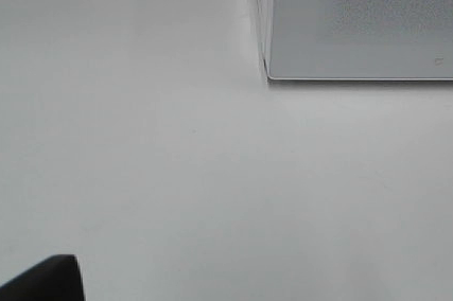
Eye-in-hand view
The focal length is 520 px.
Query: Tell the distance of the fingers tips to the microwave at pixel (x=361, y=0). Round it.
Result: Roughly 15 inches.
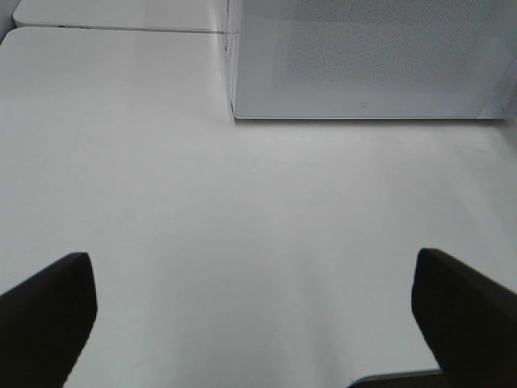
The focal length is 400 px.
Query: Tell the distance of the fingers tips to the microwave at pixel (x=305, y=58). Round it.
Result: Roughly 15 inches.
